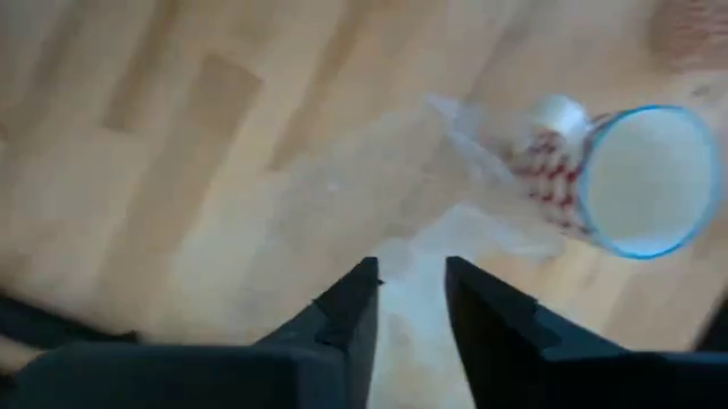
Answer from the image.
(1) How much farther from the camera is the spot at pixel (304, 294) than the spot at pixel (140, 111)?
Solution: Approximately 1.6 inches
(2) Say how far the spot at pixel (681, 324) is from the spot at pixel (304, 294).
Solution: Approximately 14.4 inches
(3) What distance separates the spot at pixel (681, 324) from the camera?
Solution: Approximately 14.0 inches
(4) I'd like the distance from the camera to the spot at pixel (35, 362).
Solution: Approximately 1.5 inches
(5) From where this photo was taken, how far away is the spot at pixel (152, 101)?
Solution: Approximately 9.8 inches
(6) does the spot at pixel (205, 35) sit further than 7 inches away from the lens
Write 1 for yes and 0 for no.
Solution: 1
